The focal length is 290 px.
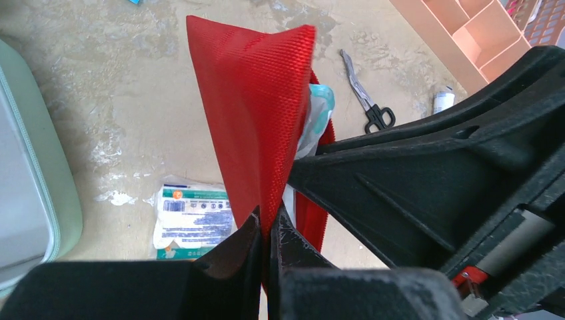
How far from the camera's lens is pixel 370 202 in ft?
0.416

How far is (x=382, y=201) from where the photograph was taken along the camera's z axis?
4.86 inches

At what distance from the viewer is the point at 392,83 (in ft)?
1.521

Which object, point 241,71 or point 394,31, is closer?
point 241,71

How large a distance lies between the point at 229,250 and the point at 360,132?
376 mm

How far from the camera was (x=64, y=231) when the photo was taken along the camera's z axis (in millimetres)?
235

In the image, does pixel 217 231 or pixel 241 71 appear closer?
pixel 241 71

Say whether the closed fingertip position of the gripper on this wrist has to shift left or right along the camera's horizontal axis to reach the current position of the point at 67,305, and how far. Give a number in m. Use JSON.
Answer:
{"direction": "left", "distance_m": 0.016}

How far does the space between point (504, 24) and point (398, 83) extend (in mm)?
192

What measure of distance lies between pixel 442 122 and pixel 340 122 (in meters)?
0.304

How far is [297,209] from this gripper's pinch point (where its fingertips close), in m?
0.020

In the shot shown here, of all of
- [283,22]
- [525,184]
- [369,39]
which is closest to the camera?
[525,184]

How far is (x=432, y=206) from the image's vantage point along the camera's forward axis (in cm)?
11.4

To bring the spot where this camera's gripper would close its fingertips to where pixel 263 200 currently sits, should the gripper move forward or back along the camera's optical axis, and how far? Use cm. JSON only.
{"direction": "back", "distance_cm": 4.1}

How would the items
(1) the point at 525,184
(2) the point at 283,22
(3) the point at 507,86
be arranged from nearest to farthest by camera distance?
(1) the point at 525,184 → (3) the point at 507,86 → (2) the point at 283,22

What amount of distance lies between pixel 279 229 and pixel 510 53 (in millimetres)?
581

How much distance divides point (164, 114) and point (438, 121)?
0.294m

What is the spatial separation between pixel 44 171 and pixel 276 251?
234mm

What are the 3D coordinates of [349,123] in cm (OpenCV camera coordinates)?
(9.4, -5.9, 42.9)

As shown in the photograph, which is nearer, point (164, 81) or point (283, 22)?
point (164, 81)

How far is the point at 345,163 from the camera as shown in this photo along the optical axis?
127 millimetres

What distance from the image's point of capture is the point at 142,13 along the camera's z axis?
324 millimetres

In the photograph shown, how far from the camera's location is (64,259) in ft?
0.960

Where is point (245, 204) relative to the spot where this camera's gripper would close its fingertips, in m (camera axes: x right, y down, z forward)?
(-0.015, -0.003, 0.006)

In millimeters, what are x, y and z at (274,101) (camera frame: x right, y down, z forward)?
(-4, -20, 93)

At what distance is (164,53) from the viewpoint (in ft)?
1.089

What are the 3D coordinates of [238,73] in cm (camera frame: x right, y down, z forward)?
(-1.8, -3.4, 10.8)
